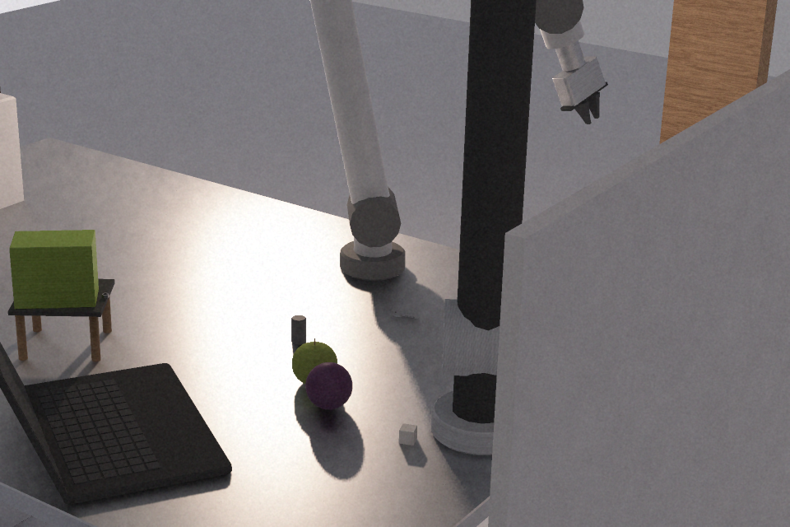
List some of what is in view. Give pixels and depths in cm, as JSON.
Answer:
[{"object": "box", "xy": [54, 269], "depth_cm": 209.9}, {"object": "laptop", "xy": [114, 431], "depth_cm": 193.7}]

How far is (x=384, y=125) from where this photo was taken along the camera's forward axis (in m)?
5.59

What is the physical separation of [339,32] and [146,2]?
5.37 metres

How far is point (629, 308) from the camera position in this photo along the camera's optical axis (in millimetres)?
1485

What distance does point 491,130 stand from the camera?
1775mm

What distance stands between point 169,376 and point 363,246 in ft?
1.64

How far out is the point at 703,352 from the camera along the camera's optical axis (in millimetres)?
1715

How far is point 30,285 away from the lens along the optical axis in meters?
2.10

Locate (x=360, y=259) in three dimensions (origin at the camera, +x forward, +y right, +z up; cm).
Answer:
(245.2, -6.0, 0.6)

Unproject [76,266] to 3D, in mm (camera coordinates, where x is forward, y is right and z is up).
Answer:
(2101, -465, -4)

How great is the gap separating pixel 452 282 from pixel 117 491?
2.732 feet

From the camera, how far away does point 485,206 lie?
1815mm

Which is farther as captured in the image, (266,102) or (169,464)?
(266,102)

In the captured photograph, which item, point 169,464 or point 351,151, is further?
point 351,151

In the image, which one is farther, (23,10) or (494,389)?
(23,10)

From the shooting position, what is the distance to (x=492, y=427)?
1.93 m

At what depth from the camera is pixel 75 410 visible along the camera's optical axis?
1.99m

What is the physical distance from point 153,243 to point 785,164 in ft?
3.99
